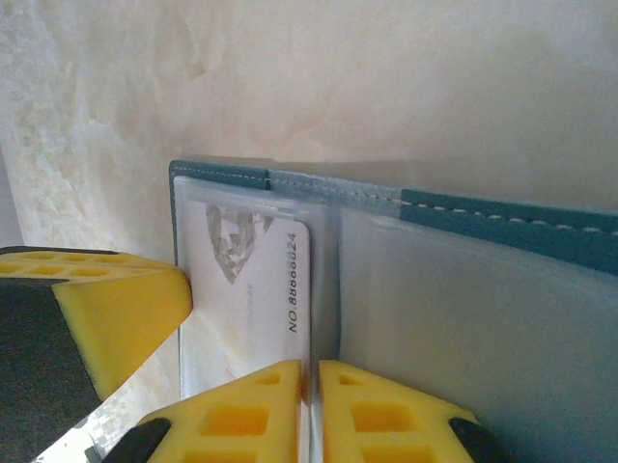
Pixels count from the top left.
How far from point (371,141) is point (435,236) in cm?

They're about 2.4 cm apart.

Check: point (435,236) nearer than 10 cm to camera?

yes

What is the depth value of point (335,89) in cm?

It's about 8.2 cm away.

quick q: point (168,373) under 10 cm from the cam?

no

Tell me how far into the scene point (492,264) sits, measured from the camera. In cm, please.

Around 6.6 cm.

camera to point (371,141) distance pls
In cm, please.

The depth is 7.9 cm.

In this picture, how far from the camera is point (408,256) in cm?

Roughly 7.7 cm.

